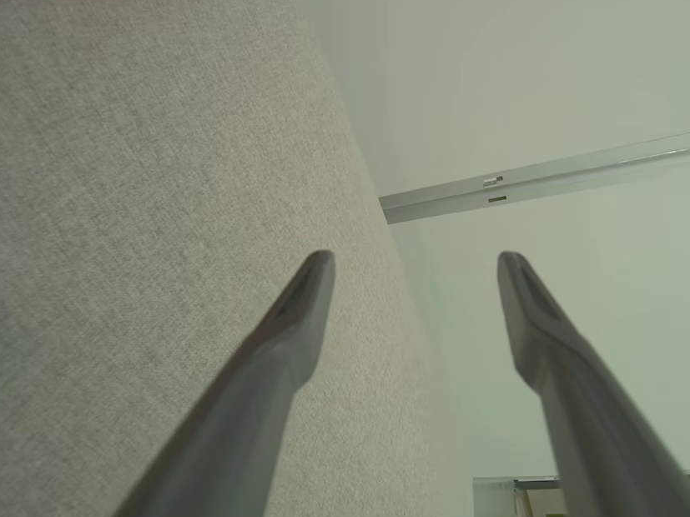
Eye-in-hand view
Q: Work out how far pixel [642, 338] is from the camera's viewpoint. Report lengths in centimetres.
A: About 79.8 cm from the camera.
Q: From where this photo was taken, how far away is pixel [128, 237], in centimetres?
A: About 17.0 cm.
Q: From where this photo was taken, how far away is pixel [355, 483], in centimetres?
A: Roughly 30.6 cm.
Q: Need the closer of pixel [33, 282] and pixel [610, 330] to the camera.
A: Closer: pixel [33, 282]
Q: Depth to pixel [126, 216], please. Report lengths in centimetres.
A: 17.0 cm from the camera.
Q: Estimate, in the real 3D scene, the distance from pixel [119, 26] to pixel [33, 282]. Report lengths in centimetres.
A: I'd say 10.9 cm.
